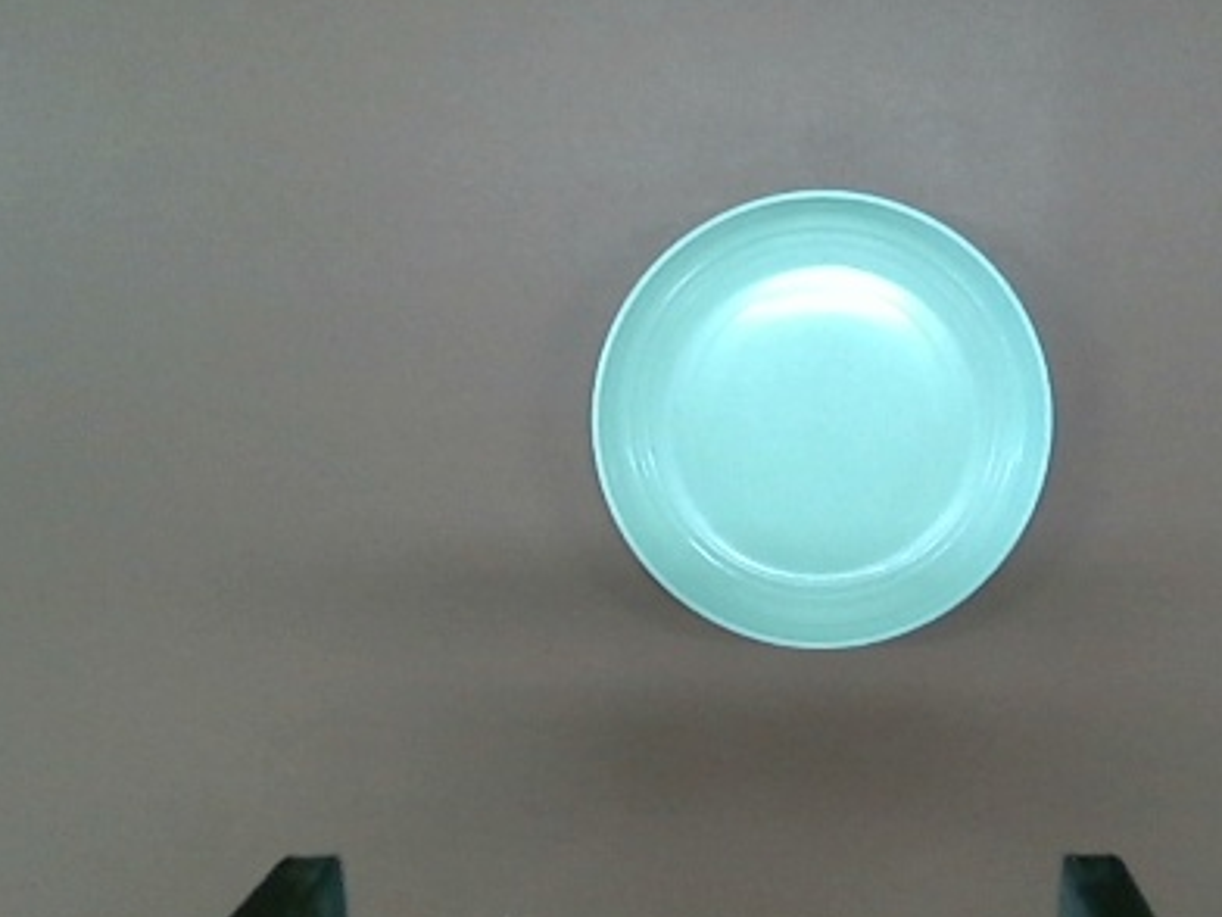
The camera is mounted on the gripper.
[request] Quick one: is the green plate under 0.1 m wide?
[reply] no
